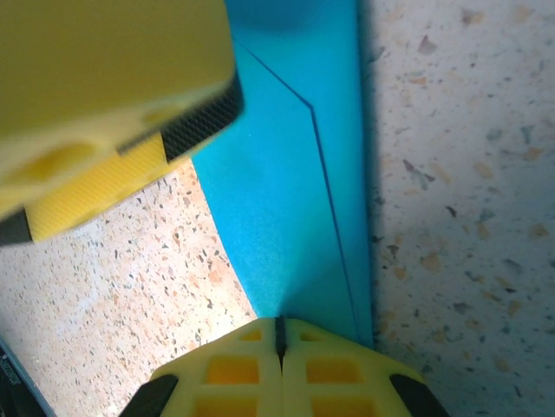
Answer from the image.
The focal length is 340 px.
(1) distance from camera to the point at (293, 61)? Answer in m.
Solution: 0.071 m
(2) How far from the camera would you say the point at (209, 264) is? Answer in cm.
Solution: 10.9 cm
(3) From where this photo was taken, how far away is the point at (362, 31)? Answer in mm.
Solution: 66 mm
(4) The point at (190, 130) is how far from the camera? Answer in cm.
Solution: 8.3 cm
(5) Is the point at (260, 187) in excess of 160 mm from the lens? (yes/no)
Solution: No
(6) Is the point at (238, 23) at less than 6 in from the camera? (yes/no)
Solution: Yes
